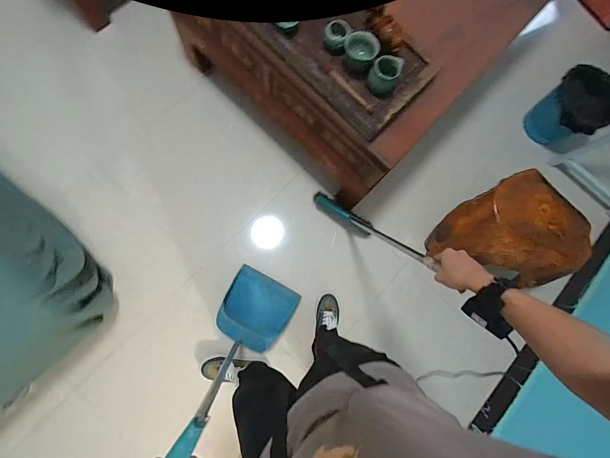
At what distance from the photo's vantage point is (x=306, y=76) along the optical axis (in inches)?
30.05

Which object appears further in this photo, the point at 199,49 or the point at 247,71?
the point at 199,49

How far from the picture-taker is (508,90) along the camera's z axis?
54.24 inches

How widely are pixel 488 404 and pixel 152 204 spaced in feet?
5.110

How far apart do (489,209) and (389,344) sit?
62.1 cm

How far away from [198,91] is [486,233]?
122.6cm

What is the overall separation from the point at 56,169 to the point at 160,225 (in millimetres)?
440

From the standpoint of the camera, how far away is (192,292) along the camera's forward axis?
1160 mm

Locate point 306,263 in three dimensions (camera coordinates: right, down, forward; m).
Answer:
(0.005, 0.144, 1.246)

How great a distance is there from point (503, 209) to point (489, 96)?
0.740m

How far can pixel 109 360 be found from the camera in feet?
3.526

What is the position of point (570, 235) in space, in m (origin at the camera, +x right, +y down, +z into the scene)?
(0.890, 0.023, 0.996)

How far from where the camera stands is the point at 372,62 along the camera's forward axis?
28.71 inches

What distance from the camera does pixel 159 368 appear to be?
3.572 ft

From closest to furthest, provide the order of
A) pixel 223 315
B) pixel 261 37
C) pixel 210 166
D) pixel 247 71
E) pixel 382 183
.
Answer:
1. pixel 261 37
2. pixel 247 71
3. pixel 223 315
4. pixel 210 166
5. pixel 382 183

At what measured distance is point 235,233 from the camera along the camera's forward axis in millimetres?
1241

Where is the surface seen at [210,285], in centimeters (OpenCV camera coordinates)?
(-37.9, 22.5, 119.1)

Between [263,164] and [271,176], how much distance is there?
0.059 m

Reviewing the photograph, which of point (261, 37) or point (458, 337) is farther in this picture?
point (458, 337)

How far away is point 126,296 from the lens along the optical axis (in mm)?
1117

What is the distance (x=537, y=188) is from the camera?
39.49 inches

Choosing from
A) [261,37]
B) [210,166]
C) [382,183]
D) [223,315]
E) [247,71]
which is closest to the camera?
[261,37]

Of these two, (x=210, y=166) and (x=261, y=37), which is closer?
(x=261, y=37)
